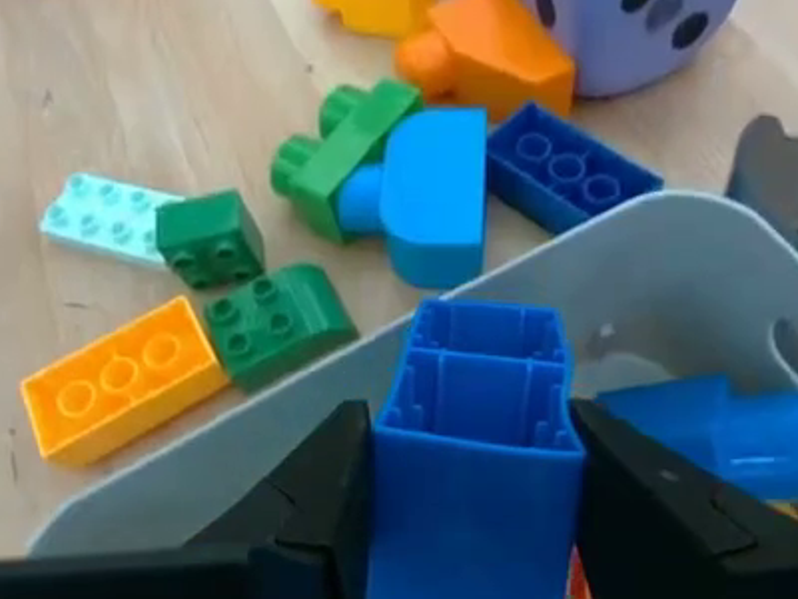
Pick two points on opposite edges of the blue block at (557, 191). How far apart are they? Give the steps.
Physical size ≈ 3.8 cm
Opposite edges: (538, 225), (590, 137)
Apparent size = √((590 - 538)² + (225 - 137)²) = 102 px
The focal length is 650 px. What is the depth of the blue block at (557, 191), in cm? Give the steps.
Depth = focal length · physical size / apparent size = 650 · 3.8 / 102 = 24.2 cm
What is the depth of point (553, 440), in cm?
10.2
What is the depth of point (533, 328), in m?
0.134
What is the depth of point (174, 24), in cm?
33.8
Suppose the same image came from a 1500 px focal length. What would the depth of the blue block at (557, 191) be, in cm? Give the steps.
Depth = focal length · physical size / apparent size = 1500 · 3.8 / 102 = 55.9 cm
